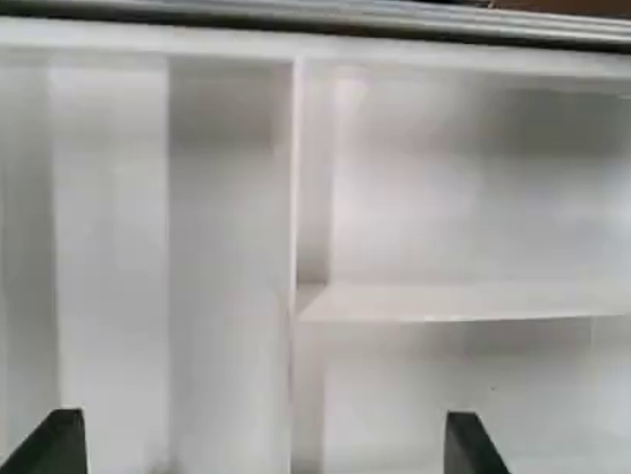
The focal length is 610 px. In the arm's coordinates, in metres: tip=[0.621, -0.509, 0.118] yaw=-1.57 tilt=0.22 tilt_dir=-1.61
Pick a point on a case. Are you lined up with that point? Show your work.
Case: pixel (265, 229)
Going straight down, the gripper lands at: (252, 368)
Gap right in the picture ≈ 0.004 m
Gap up in the picture ≈ 0.044 m
Picture right, in the arm's axes = (cos(yaw), sin(yaw)) = (cos(-1.57), sin(-1.57)) = (0.001, -1.000)
Picture up, in the arm's axes = (-sin(yaw), cos(yaw)) = (1.000, 0.001)
Move = gap right × picture right + gap up × picture up = 0.004 × (0.001, -1.000) + 0.044 × (1.000, 0.001) = (0.044, -0.004) m
Goal = tip + move = (0.621, -0.509) + (0.044, -0.004) = (0.665, -0.513) m
Length of the move = √(0.044² + (-0.004)²) = 0.044 m
Lined up (within 0.02 m)? 0.044 ≥ 0.02, so no
